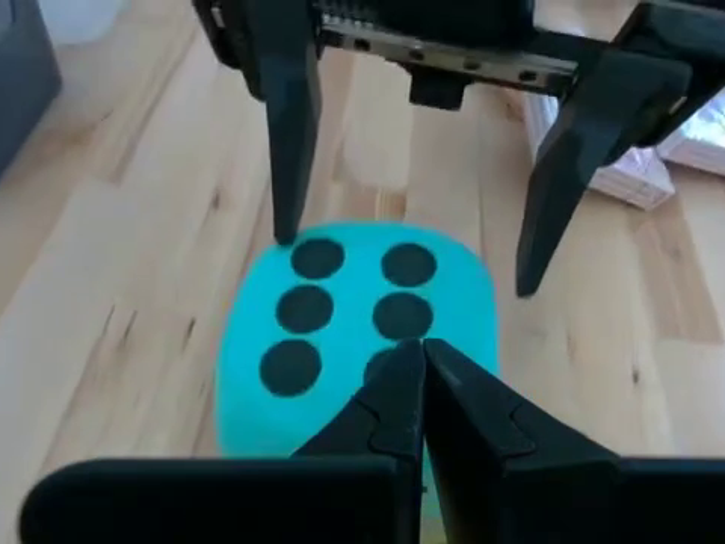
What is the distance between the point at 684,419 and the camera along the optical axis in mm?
225

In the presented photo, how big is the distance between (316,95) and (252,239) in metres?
0.10

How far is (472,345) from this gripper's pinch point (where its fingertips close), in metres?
0.03

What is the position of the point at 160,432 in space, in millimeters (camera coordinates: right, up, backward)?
(-82, -65, -200)

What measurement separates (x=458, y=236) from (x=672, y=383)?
0.428 feet

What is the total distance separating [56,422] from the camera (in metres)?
0.20

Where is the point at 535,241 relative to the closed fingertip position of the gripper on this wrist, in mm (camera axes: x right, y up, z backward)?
(39, 30, -41)

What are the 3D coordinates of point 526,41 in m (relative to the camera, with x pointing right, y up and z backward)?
(0.057, 0.080, -0.168)

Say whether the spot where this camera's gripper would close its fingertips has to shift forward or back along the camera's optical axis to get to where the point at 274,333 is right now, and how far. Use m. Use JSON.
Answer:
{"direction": "forward", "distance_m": 0.032}

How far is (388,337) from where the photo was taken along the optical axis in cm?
13.6

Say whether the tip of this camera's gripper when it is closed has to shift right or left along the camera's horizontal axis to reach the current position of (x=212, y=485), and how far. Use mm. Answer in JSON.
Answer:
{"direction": "left", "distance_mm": 25}

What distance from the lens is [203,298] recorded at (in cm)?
23.5

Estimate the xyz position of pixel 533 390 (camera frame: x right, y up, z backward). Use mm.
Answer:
(80, -56, -225)

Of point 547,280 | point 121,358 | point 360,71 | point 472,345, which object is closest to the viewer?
point 472,345

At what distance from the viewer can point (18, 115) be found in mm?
267

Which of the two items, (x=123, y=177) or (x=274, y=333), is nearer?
(x=274, y=333)

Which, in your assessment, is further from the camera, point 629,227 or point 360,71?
point 360,71

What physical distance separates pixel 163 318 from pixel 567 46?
20.0cm

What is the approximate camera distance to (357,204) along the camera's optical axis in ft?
0.90

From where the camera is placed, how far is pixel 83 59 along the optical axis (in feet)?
1.04

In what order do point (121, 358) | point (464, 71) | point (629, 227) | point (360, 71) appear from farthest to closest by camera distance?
1. point (360, 71)
2. point (629, 227)
3. point (121, 358)
4. point (464, 71)

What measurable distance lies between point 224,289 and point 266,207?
0.05 meters

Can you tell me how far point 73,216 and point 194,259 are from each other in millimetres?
67

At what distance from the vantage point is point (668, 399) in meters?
0.23

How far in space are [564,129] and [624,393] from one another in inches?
5.63

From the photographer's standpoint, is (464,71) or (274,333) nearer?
(274,333)

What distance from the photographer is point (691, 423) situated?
224 millimetres
